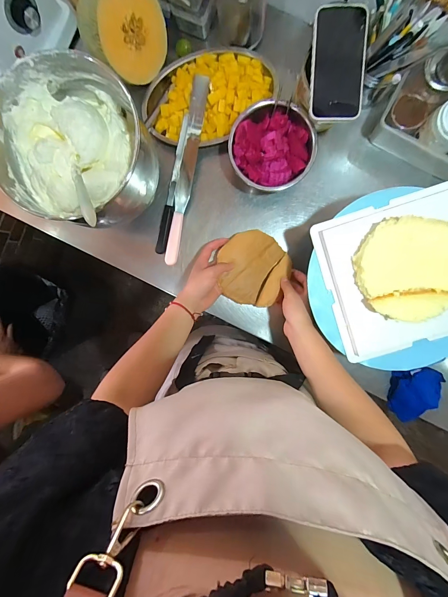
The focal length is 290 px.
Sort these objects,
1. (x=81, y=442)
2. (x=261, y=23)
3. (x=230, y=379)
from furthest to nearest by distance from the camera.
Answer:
(x=261, y=23)
(x=230, y=379)
(x=81, y=442)

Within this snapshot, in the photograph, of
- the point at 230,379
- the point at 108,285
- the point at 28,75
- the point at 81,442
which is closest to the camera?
the point at 81,442

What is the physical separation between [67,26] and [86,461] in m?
0.797

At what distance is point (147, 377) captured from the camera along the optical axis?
0.413 metres

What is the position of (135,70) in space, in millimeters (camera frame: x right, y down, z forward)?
(-166, -429, 544)

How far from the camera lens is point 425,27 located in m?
0.433

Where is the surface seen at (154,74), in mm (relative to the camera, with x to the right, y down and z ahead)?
(-138, -443, 572)

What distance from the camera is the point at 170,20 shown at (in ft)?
1.823

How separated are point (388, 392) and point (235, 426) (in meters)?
0.527

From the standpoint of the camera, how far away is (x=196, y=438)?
0.221 m

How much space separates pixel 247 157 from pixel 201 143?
0.127 metres

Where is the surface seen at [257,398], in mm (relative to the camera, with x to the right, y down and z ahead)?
(32, 96, 278)

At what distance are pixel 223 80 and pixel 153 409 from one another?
587 mm

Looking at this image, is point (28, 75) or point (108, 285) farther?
point (108, 285)

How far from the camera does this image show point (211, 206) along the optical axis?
0.614 meters

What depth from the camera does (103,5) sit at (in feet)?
1.502

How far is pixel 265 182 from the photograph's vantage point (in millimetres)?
535

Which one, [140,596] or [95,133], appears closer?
[140,596]

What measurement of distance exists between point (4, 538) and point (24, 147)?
549 mm

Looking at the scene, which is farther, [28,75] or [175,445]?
[28,75]

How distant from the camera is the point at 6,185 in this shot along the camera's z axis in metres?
0.440

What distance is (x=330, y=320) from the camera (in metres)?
0.491

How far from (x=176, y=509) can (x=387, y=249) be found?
0.429 metres
